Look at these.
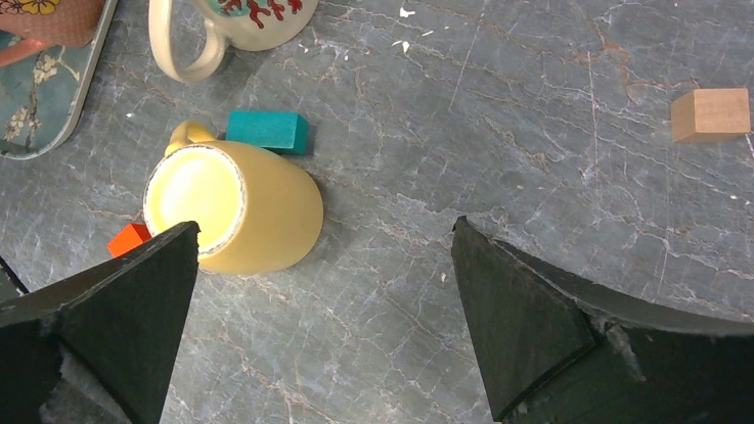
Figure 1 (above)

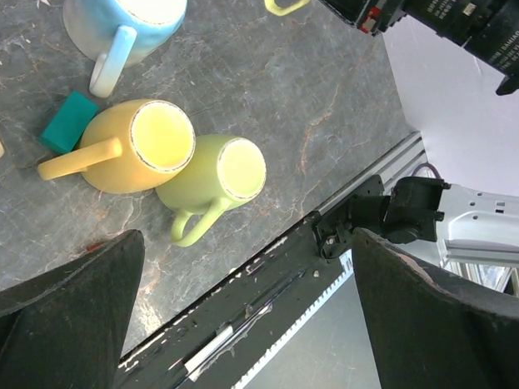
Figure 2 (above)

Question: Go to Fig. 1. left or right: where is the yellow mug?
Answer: left

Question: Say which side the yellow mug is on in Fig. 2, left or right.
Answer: left

